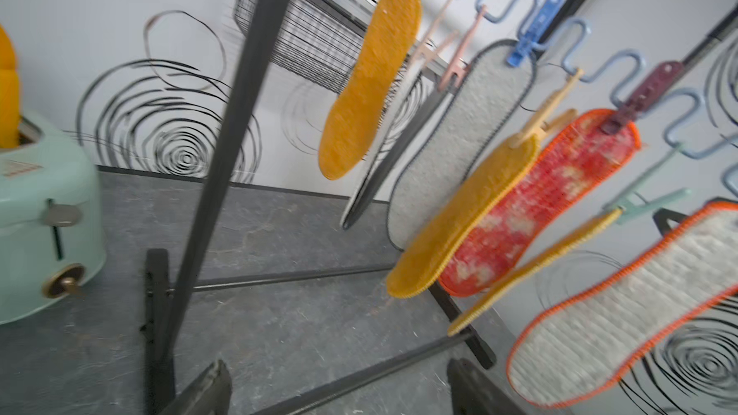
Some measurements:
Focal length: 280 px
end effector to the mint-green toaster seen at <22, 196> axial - 14.8 cm.
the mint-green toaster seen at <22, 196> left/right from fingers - 26.0 cm left.
